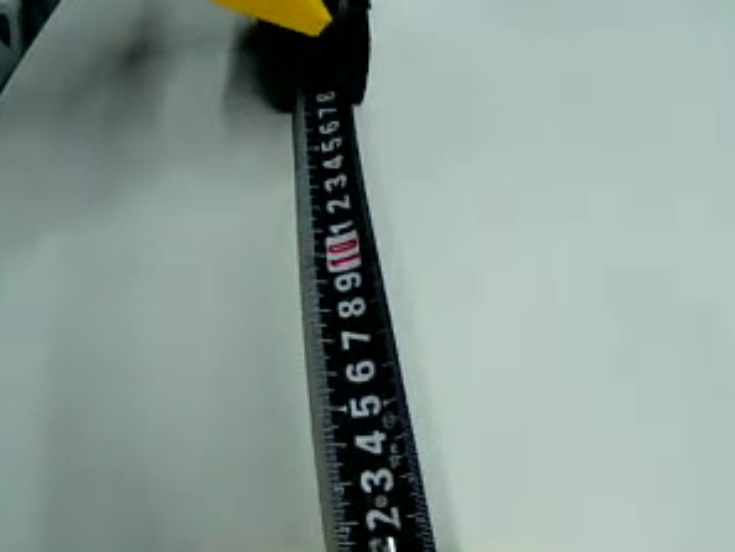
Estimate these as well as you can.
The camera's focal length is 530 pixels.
> Give me the range from the camera to the surface at (100, 82).
(A) 59.6cm
(B) 24.5cm
(C) 38.2cm
(D) 15.7cm
B
> From where the camera is, is the surface at (137, 350) the more distant one compared to the surface at (159, 75)?
(A) Yes
(B) No
B
> What distance separates the surface at (657, 511) from the camera?
(A) 7.4cm
(B) 12.1cm
(C) 4.5cm
B
> Depth to the surface at (511, 233), please.
(A) 3.6cm
(B) 1.7cm
(C) 17.3cm
(D) 7.9cm
C
